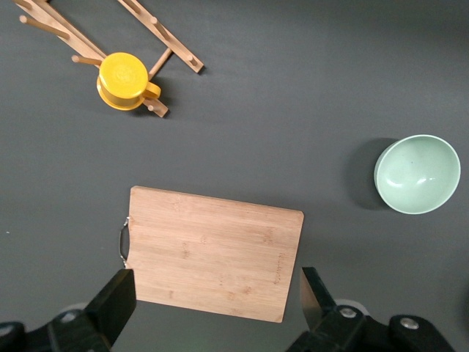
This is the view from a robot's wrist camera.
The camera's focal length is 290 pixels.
Query: How far the fingers are from the wooden cutting board seen at column 212, row 253 in millimetres? No need to be exact.
Result: 401 millimeters
